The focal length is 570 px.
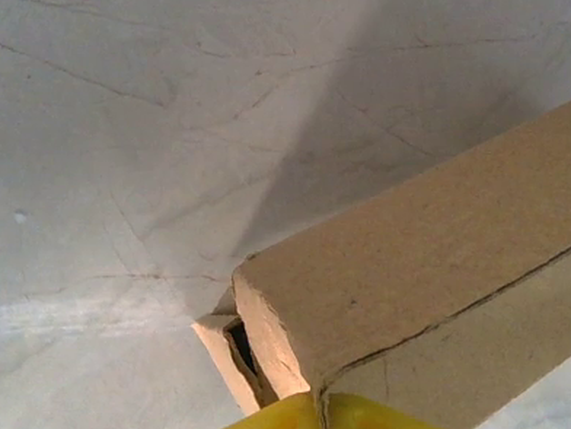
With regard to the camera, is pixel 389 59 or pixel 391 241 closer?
pixel 391 241

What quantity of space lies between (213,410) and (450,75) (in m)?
0.184

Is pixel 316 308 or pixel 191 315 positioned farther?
pixel 191 315

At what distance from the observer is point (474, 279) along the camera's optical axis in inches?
3.34

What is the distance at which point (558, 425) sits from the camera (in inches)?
14.02

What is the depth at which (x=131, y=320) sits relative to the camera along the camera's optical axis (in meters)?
0.233

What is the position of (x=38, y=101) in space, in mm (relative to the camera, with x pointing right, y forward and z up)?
(-83, 198, 38)

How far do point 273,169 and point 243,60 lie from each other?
1.77 inches

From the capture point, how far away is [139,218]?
222 millimetres

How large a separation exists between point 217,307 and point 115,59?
0.104 meters

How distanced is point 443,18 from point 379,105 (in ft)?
0.155

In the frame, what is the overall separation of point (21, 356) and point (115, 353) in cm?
3.4

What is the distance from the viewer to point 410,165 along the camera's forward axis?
25.8 centimetres

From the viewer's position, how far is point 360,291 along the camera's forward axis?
0.288 ft

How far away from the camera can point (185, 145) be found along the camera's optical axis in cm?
22.0

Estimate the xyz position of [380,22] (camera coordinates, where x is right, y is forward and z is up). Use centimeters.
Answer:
(3.9, 23.3, 7.9)

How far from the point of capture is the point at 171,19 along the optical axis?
205 millimetres

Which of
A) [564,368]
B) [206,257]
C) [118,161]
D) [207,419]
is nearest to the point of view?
[118,161]

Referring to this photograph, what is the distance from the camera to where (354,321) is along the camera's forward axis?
8.2 centimetres

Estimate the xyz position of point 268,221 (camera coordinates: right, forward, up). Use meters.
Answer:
(-0.007, 0.241, -0.003)

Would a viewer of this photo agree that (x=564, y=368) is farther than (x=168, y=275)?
Yes

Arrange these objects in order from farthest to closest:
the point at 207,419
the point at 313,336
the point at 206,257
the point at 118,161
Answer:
the point at 207,419
the point at 206,257
the point at 118,161
the point at 313,336

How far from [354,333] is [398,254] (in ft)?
0.061
